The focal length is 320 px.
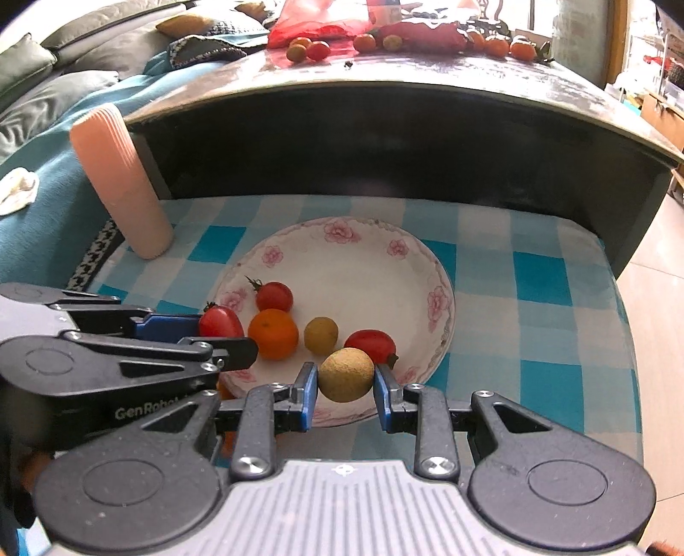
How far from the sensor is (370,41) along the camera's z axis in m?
0.331

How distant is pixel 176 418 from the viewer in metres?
0.076

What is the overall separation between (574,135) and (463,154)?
0.112 metres

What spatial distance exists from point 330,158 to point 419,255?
0.141 metres

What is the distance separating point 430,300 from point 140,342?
0.629 feet

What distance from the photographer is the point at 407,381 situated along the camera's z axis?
0.620 feet

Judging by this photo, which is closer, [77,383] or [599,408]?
[77,383]

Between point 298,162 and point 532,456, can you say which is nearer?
point 532,456

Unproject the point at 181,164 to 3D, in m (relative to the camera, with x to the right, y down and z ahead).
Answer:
(-0.210, -0.172, 0.346)

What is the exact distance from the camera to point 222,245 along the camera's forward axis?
33.0 cm

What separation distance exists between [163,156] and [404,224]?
0.321 metres

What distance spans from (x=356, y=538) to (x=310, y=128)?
31.2 centimetres

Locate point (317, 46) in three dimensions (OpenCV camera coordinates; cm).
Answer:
(-3.2, -30.2, 29.4)

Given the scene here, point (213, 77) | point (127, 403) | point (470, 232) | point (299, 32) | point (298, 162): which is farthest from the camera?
point (299, 32)

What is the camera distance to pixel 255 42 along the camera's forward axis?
64.5cm

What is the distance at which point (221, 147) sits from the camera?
31.4 centimetres

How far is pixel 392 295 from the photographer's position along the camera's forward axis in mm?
251

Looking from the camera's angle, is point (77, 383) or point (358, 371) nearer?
point (77, 383)

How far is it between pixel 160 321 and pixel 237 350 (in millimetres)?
50

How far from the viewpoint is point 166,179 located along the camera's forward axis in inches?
14.76

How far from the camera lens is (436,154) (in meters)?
0.269

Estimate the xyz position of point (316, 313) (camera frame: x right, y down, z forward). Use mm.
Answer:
(-22, 12, 253)

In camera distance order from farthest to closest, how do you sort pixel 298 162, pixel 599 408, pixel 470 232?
pixel 298 162 → pixel 470 232 → pixel 599 408
